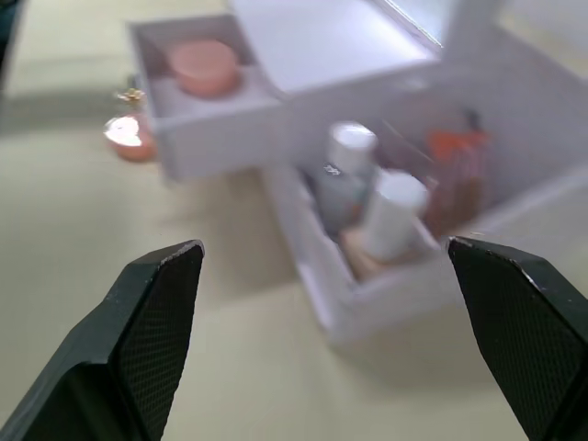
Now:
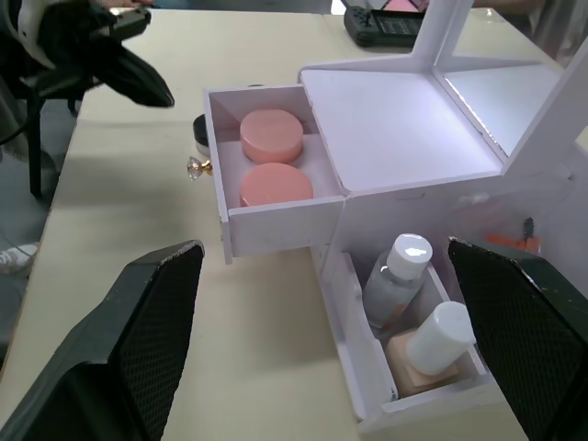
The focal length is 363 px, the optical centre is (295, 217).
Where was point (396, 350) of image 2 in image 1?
[350, 245]
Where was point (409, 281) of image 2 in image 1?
[355, 174]
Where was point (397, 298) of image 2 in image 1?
[346, 195]
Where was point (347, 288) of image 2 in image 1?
[298, 201]
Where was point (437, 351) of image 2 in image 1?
[386, 225]
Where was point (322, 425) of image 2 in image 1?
[292, 343]
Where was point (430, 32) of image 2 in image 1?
out of view
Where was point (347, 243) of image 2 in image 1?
[293, 155]
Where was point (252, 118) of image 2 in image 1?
[182, 50]
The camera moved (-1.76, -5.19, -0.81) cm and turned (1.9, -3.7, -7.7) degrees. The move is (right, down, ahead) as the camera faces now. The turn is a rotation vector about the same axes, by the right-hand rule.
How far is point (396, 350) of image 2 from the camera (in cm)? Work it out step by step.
In image 1: (350, 245)
Lens distortion: small
Without the rotation = (350, 245) rotated by (-1.9, 3.7, 7.7) degrees = (369, 266)
Shift in y = 266 − 350 = -84 px
Pixels from centre = 266 − 217 = 49 px
Depth = (focal length × move down − pixels from centre × move ahead) ÷ shift = (363 × (-5.19) − 49 × (-0.81)) ÷ (-84) = (-1883.97 − (-39.69)) ÷ (-84) = -1844.28 ÷ (-84) = 22.0 cm
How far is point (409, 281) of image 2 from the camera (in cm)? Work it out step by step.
In image 1: (355, 174)
Lens distortion: small
Without the rotation = (355, 174) rotated by (-1.9, 3.7, 7.7) degrees = (384, 196)
Shift in y = 196 − 281 = -85 px
Pixels from centre = 196 − 217 = -21 px
Depth = (focal length × move down − pixels from centre × move ahead) ÷ shift = (363 × (-5.19) − (-21) × (-0.81)) ÷ (-85) = (-1883.97 − 17.01) ÷ (-85) = -1900.98 ÷ (-85) = 22.4 cm
